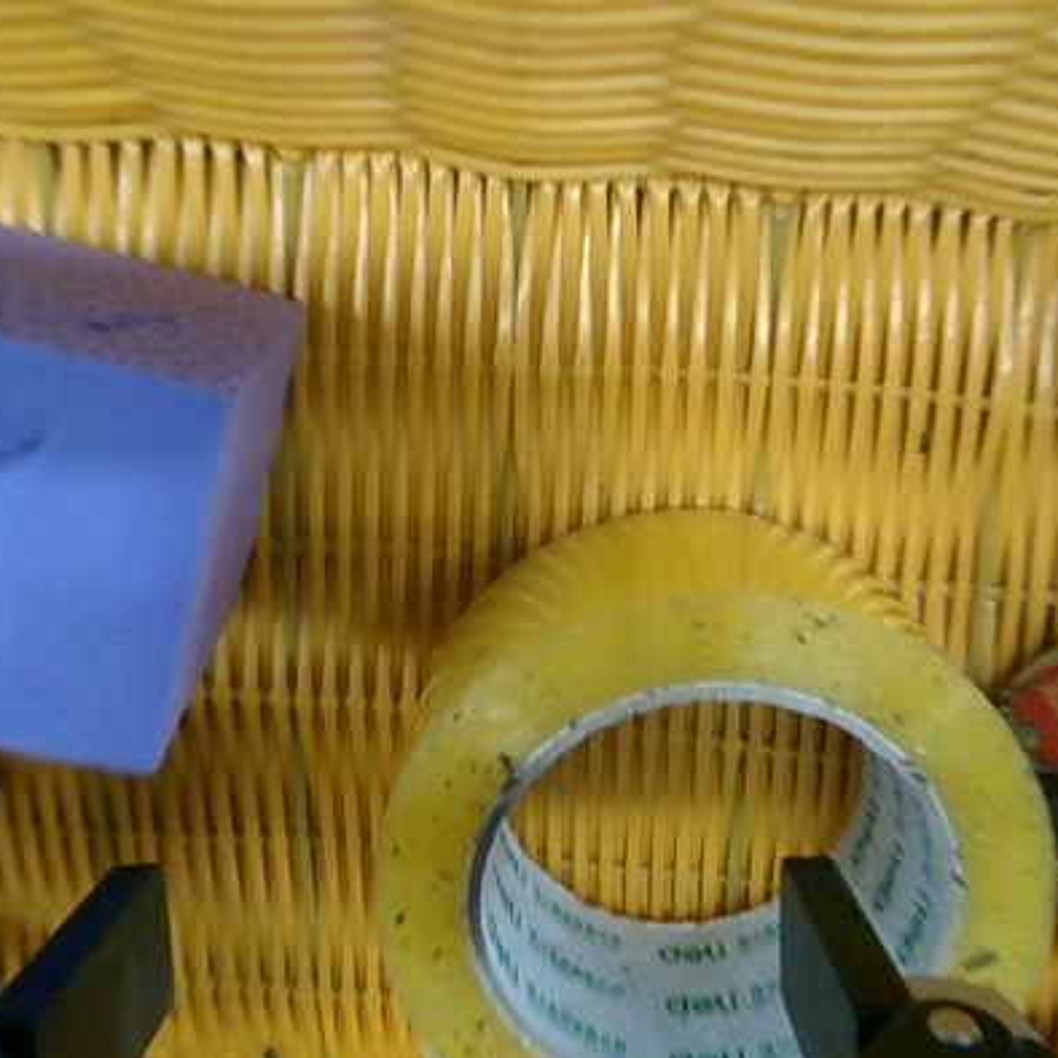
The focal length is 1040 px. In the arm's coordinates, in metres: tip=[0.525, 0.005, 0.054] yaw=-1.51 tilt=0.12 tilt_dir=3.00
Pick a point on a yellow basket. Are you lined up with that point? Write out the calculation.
Yellow basket: pixel (769, 183)
Going straight down, the gripper lands at: (479, 855)
Gap right in the image ≈ 0.050 m
Gap up in the image ≈ 0.106 m
Image right, in the arm's axes = (cos(yaw), sin(yaw)) = (cos(-1.51), sin(-1.51)) = (0.061, -0.998)
Image up, in the arm's axes = (-sin(yaw), cos(yaw)) = (0.998, 0.061)
Move = gap right × image right + gap up × image up = 0.050 × (0.061, -0.998) + 0.106 × (0.998, 0.061) = (0.109, -0.043) m
New position = tip + move = (0.525, 0.005) + (0.109, -0.043) = (0.634, -0.038) m
Distance to move = √(0.109² + (-0.043)²) = 0.117 m
Lined up (within 0.02 m)? 0.117 ≥ 0.02, so no
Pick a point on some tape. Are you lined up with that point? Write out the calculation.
Tape: pixel (584, 1019)
Going straight down, the gripper lands at: (479, 855)
Gap right in the image ≈ 0.017 m
Gap up in the image ≈ -0.045 m
Image right, in the arm's axes = (cos(yaw), sin(yaw)) = (cos(-1.51), sin(-1.51)) = (0.061, -0.998)
Image up, in the arm's axes = (-sin(yaw), cos(yaw)) = (0.998, 0.061)
Move = gap right × image right + gap up × image up = 0.017 × (0.061, -0.998) + (-0.045) × (0.998, 0.061) = (-0.044, -0.020) m
New position = tip + move = (0.525, 0.005) + (-0.044, -0.020) = (0.481, -0.015) m
Distance to move = √((-0.044)² + (-0.020)²) = 0.048 m
Lined up (within 0.02 m)? 0.048 ≥ 0.02, so no
